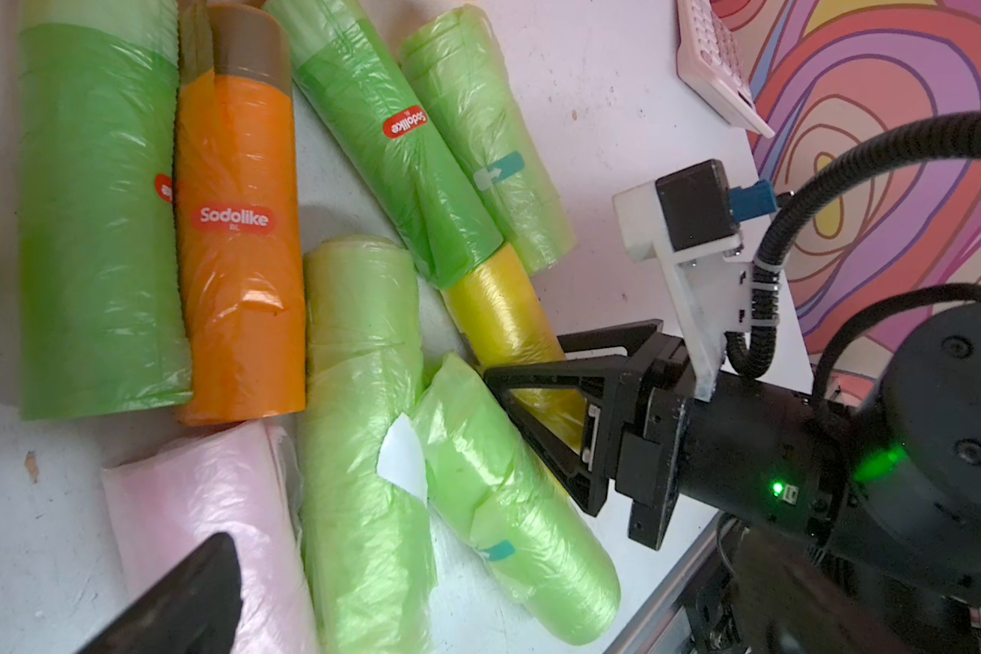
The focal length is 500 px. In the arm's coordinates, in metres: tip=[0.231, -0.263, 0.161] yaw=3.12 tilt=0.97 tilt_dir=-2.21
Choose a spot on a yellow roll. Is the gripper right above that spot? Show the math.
Yellow roll: at (502, 311)
Going straight down, the gripper lands at: (287, 502)
Gap right in the image: about 0.101 m
Gap up in the image: about 0.075 m
Image right, in the arm's axes = (cos(yaw), sin(yaw)) = (cos(3.12), sin(3.12)) = (-1.000, 0.022)
Image up, in the arm's axes = (-sin(yaw), cos(yaw)) = (-0.022, -1.000)
Move = gap right * image right + gap up * image up = 0.101 * (-1.000, 0.022) + 0.075 * (-0.022, -1.000) = (-0.103, -0.073) m
Goal = tip + move = (0.231, -0.263) + (-0.103, -0.073) = (0.128, -0.336) m
Distance to move = sqrt((-0.103)^2 + (-0.073)^2) = 0.126 m
Lined up (within 0.02 m)? 0.126 >= 0.02, so no
